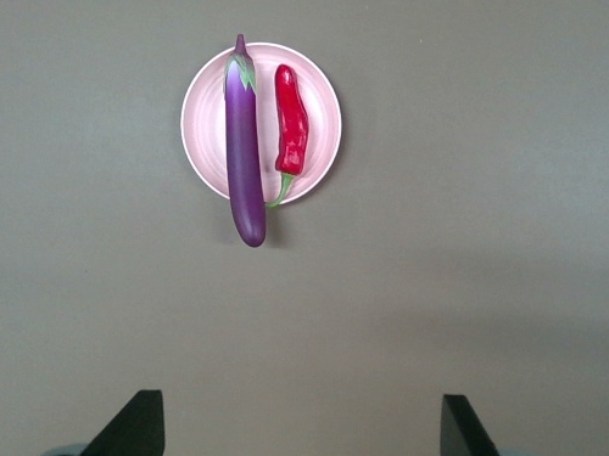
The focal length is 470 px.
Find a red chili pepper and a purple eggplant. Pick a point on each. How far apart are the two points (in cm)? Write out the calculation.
Red chili pepper: pixel (292, 116), depth ≈ 56.6 cm
Purple eggplant: pixel (244, 168), depth ≈ 55.0 cm
Offset in the image plane ≈ 8.6 cm
Depth offset = 56.6 − 55.0 = 1.6 cm
Straight-line distance = √(offset in the image plane² + depth offset²) = √(8.6² + 1.6²) = 8.7 cm
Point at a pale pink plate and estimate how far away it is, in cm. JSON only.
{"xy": [202, 122], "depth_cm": 59.8}
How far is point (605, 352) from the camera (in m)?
0.629
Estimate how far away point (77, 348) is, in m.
0.643
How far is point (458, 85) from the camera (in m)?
0.596
